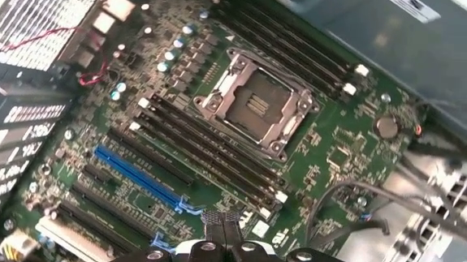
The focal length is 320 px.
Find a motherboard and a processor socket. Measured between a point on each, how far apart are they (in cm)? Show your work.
Motherboard: at (226, 107), depth ≈ 29.3 cm
Processor socket: at (265, 108), depth ≈ 30.2 cm
Offset in the image plane ≈ 3.8 cm
Depth offset = 30.2 - 29.3 = 0.9 cm
Straight-line distance = sqrt(offset in the image plane^2 + depth offset^2) = sqrt(3.8^2 + 0.9^2) = 3.9 cm
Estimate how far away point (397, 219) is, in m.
0.320
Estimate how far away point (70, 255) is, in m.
0.297
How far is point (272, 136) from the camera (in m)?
0.297
